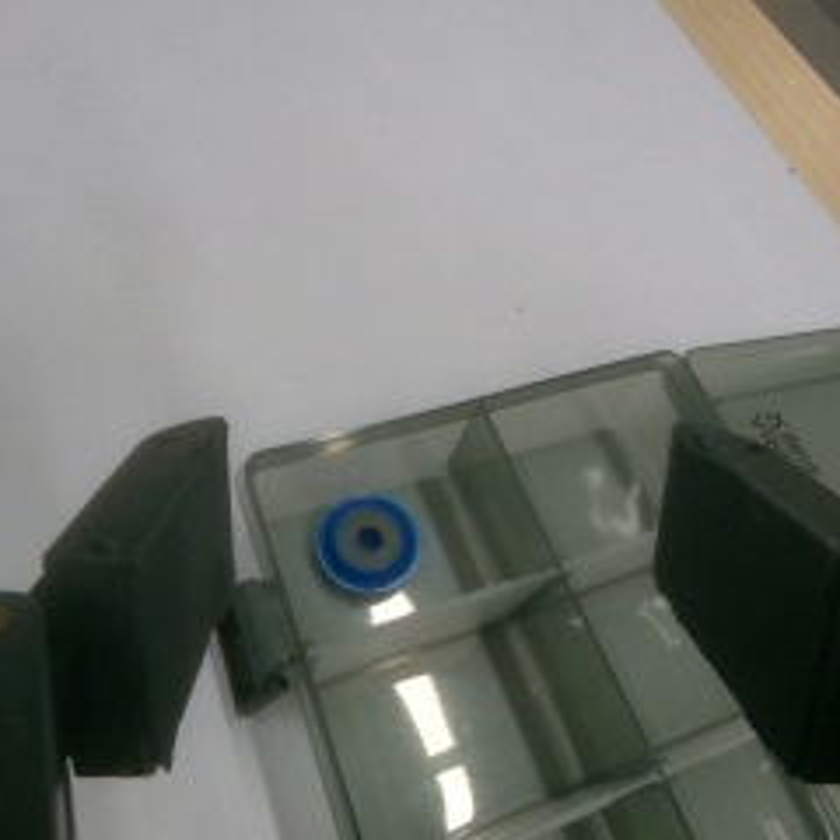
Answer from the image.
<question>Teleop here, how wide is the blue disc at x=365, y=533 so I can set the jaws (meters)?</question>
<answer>0.029</answer>
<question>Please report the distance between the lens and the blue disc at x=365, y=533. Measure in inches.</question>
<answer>8.5</answer>
